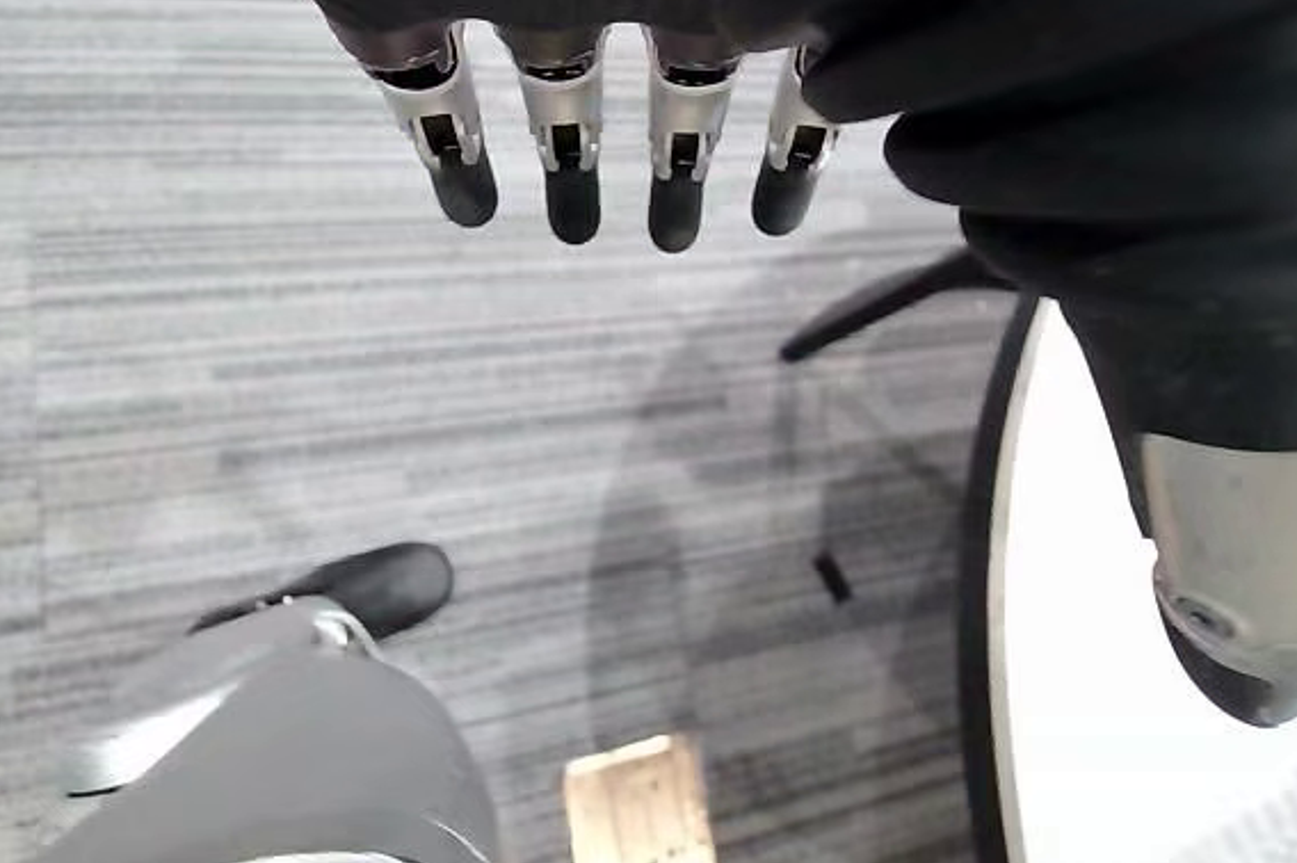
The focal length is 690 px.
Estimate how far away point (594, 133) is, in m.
0.156
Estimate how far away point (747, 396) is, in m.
0.630
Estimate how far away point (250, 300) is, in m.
0.546
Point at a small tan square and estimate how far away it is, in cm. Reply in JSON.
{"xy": [638, 855], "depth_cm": 53.6}
